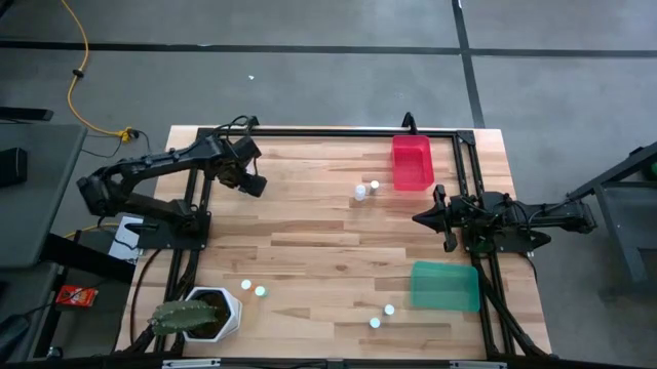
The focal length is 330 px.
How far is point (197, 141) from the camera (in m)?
0.790
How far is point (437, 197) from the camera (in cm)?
90.9
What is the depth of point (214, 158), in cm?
78.8
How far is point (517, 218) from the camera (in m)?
0.845
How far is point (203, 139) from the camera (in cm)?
80.0
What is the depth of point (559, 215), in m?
0.855
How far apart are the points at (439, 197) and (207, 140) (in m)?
0.630
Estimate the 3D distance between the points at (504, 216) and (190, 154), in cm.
78.9
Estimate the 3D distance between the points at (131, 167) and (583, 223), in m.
1.124
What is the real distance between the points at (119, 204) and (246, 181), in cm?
34.1
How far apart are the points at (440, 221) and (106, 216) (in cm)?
77.5
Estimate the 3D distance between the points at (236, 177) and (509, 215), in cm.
74.1
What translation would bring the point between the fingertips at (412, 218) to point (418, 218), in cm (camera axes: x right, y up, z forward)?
1.4, 0.1, -1.0
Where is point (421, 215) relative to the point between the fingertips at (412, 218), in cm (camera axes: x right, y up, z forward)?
2.3, 0.9, -0.7
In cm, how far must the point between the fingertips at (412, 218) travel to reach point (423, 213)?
3.3
